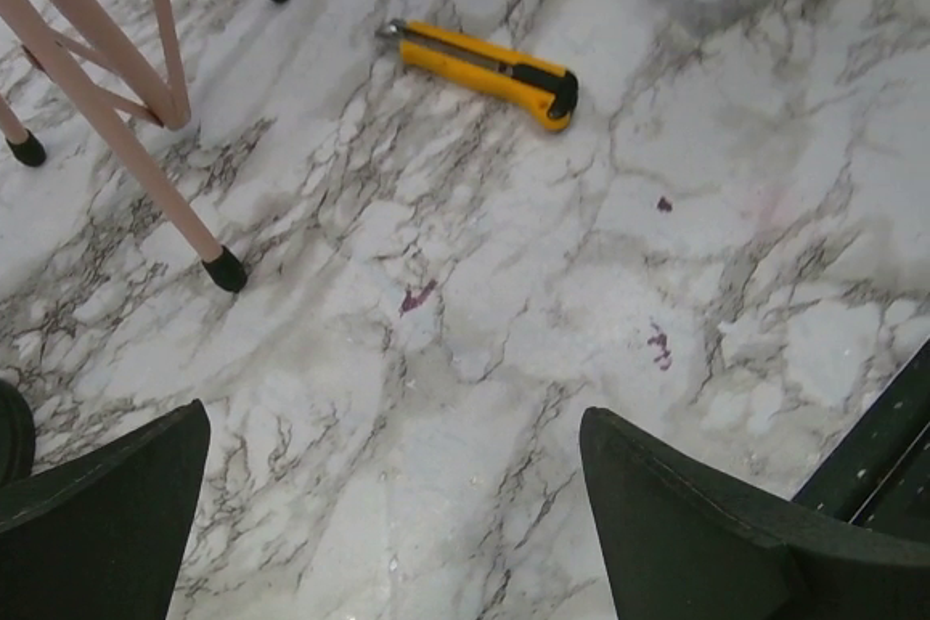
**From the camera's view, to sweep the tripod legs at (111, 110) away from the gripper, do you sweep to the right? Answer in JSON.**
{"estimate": "no"}

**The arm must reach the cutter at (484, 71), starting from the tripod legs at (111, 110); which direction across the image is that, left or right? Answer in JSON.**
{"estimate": "right"}

